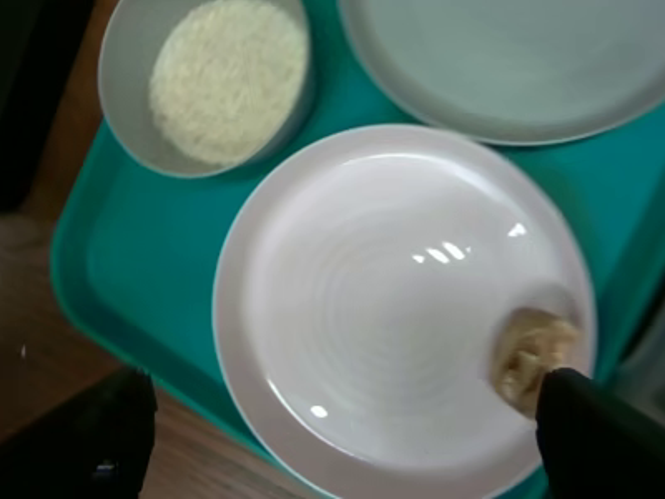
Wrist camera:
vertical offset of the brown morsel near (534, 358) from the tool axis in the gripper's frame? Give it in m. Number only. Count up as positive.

-0.096

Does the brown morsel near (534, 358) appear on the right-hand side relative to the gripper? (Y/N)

Y

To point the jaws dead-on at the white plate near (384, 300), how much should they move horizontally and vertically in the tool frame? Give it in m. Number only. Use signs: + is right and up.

0.020, -0.094

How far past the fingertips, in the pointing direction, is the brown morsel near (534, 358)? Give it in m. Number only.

0.119

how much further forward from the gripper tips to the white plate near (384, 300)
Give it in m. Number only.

0.161

